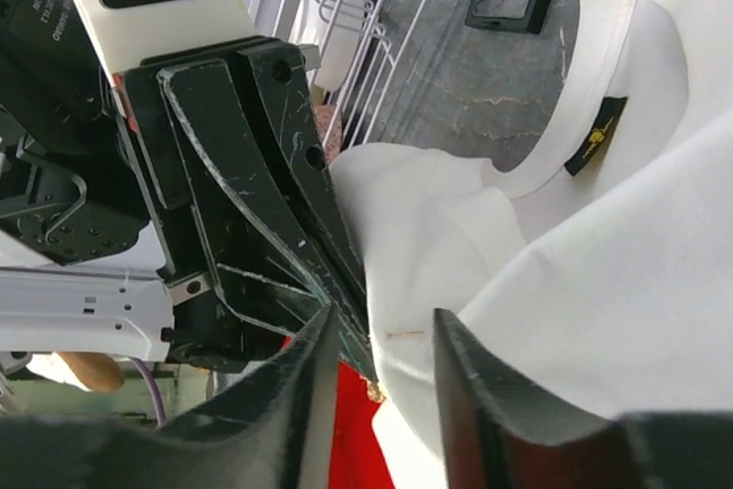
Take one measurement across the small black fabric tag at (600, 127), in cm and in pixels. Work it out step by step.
Actual span: about 4.0 cm
Edges: (573, 175), (619, 97)
Span in the image = sqrt((619 - 573)^2 + (175 - 97)^2) = 91 px
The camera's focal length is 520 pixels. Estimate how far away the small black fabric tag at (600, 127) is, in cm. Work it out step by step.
Depth = focal length * actual span / span in the image = 520 * 4.0 / 91 = 22.9 cm
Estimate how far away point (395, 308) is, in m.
0.178
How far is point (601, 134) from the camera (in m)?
0.242
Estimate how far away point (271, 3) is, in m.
0.614
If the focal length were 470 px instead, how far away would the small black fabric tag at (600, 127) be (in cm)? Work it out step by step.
Depth = focal length * actual span / span in the image = 470 * 4.0 / 91 = 20.7 cm
